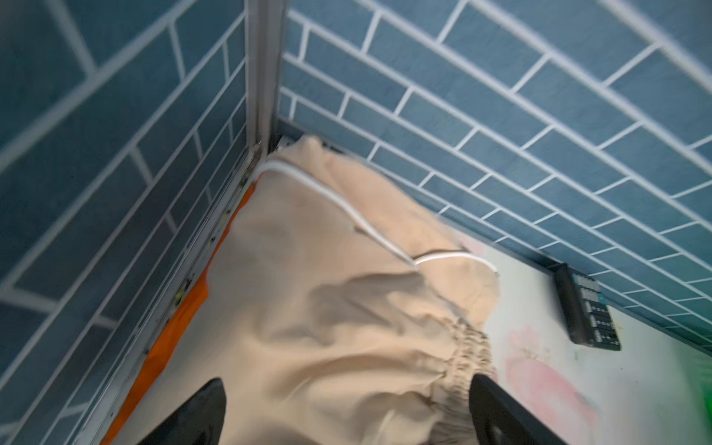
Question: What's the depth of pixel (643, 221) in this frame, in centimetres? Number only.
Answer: 32.7

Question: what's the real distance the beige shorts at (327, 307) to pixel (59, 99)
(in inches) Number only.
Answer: 7.2

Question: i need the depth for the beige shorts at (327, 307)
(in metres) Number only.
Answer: 0.199

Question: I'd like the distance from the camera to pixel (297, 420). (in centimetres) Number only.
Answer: 16.7

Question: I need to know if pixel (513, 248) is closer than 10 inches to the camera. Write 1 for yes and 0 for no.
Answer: 0

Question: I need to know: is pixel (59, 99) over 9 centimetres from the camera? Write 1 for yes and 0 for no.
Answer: 1

